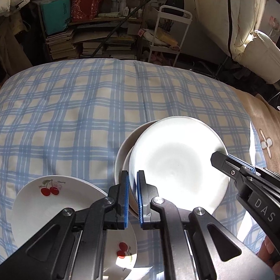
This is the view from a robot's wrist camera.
Query: Give me the depth of point 104,143. [millimeters] Just the number.
Result: 207
Query: Give me the depth of the cherry-print plate seen at 48,200. [millimeters] Just the number.
Result: 144
Query: Give me the depth of point 68,169. [millimeters] Just the number.
Result: 179
Query: Give me the depth of the white cart seen at 169,34. [millimeters] Just the number.
Result: 622
Query: Give me the depth of the plaid cloth seen at 70,112. [millimeters] Just the number.
Result: 221
